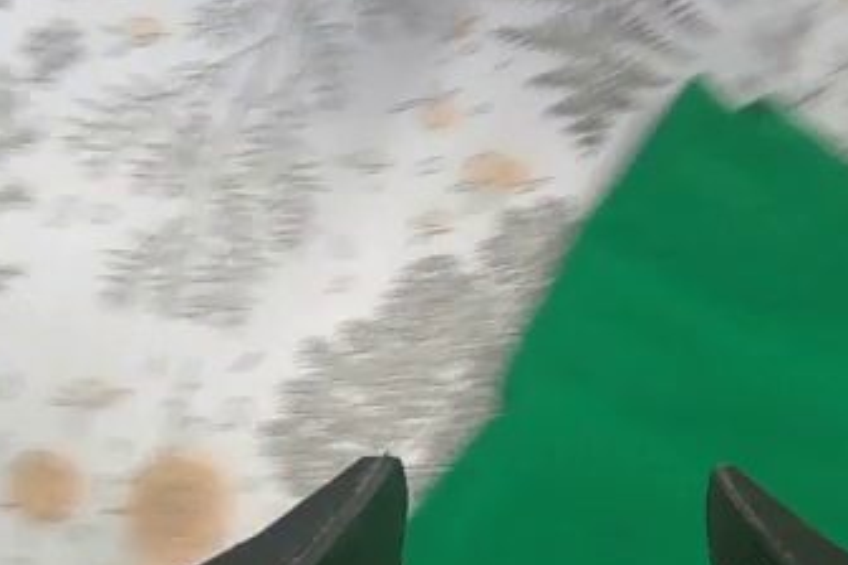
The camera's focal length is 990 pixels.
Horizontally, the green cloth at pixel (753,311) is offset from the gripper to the right.
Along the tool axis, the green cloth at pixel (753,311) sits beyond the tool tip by 13.1 centimetres.
